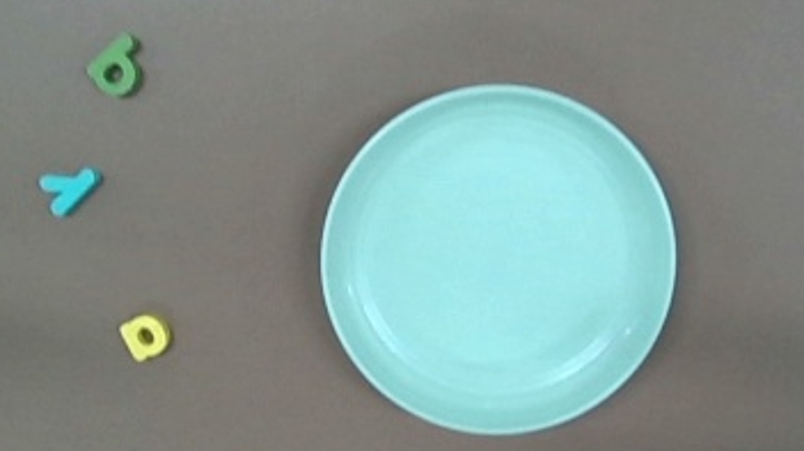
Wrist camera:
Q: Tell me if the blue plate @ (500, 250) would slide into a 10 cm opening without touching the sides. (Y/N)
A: N
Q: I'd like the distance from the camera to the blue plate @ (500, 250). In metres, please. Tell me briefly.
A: The range from the camera to the blue plate @ (500, 250) is 0.515 m.
